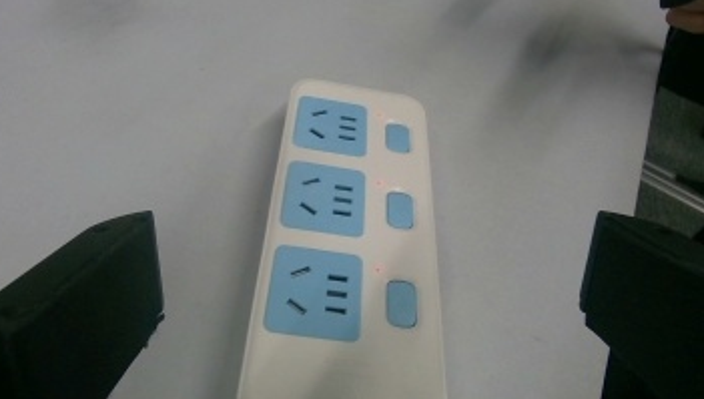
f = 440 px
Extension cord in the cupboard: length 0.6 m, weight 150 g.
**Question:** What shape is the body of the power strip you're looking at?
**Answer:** It's a long rectangle with rounded corners.

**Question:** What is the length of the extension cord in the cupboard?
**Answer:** 0.6 m

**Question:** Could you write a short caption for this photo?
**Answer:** A power strip lies on a pale surface between two dark gripper fingers.

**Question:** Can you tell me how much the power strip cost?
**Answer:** No, I can't tell its price.

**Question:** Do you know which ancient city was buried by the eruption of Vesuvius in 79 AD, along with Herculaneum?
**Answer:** Pompeii

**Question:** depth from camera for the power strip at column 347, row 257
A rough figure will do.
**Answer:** 7 inches

